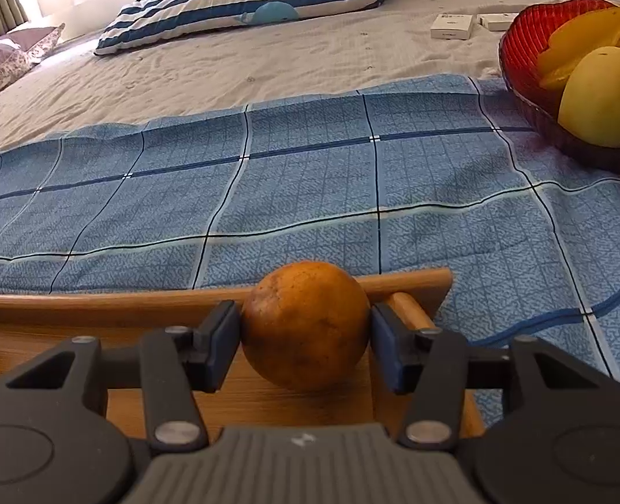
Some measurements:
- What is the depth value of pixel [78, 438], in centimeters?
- approximately 5.4 centimeters
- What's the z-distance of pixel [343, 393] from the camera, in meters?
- approximately 0.174 meters
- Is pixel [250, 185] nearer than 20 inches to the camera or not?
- yes
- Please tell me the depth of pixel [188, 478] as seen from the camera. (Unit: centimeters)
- approximately 5.0 centimeters
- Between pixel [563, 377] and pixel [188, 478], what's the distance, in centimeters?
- approximately 7.1 centimeters
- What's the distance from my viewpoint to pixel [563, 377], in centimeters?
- approximately 7.4 centimeters
